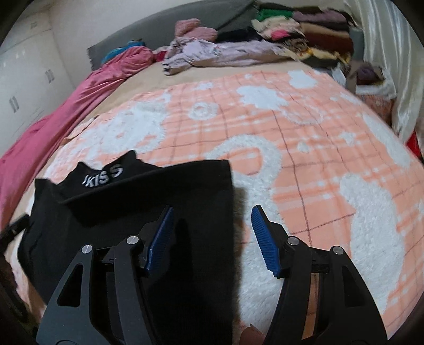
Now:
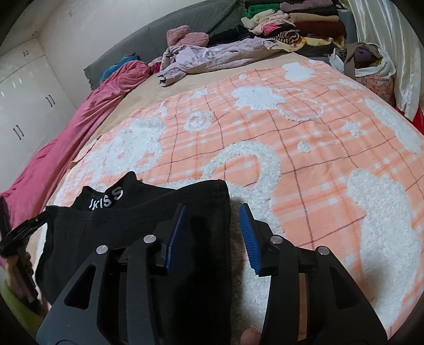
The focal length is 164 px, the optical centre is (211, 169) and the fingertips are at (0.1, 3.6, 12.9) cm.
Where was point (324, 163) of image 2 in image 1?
[320, 163]
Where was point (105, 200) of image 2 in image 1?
[102, 177]
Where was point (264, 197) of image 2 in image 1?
[265, 186]
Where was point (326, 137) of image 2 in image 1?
[323, 141]
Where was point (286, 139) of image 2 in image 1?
[287, 138]
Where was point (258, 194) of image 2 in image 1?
[260, 183]
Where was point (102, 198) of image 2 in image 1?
[99, 174]
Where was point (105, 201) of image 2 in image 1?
[101, 178]
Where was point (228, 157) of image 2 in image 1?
[232, 147]
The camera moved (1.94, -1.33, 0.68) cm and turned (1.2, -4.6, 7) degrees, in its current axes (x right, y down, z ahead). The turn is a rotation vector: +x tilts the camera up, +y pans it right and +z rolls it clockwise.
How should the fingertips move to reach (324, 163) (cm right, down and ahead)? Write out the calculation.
In image 1: (320, 163)
Lens distortion: too large to triangulate
Estimated depth ≈ 14.5 cm
Right of the camera ≈ 12.0 cm
Down from the camera ≈ -0.7 cm
Offset = (right, down, depth) - fingertips = (12.0, -0.7, 14.5) - (0.1, 3.6, 12.9) = (11.9, -4.3, 1.6) cm
Would the fingertips close on that exact spot? no
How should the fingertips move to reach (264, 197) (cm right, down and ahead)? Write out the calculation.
In image 1: (265, 186)
Lens distortion: small
Without the rotation = (265, 186) rotated by (-1.2, 4.6, -7) degrees = (282, 182)
Parallax in x = 282 - 264 = 18 px
Pixels from centre = 282 - 211 = 71 px
Depth = (focal length · move right - pixels from centre · move ahead) / parallax = (164 · 1.94 - 71 · 0.68) / 18 = (318.16 - 48.28) / 18 = 269.88 / 18 = 15.0 cm
Right of the camera ≈ 5.0 cm
Down from the camera ≈ 2.7 cm
Offset = (right, down, depth) - fingertips = (5.0, 2.7, 15.0) - (0.1, 3.6, 12.9) = (4.9, -0.9, 2.1) cm
Would the fingertips close on that exact spot? no
